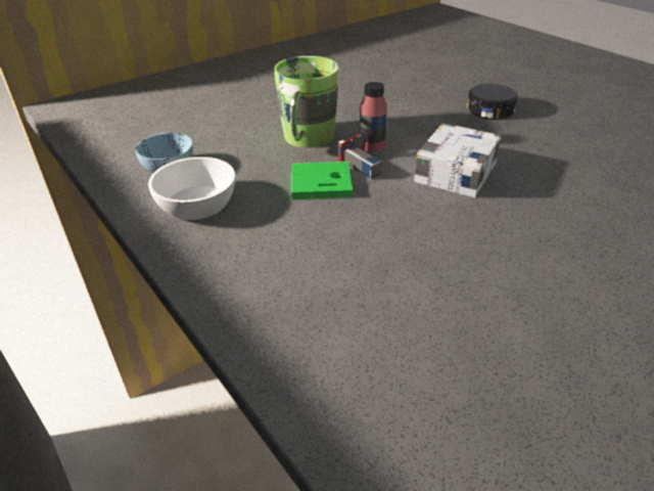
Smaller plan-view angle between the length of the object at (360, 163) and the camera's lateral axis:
52°
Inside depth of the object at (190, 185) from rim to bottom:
3.8 centimeters
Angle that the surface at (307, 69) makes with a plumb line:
2°
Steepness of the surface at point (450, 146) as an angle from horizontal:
0°
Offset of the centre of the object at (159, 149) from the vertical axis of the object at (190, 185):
11.5 centimeters
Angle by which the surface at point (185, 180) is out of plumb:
30°
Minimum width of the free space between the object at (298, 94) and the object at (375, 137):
4.0 centimeters
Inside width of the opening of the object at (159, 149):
8.0 centimeters
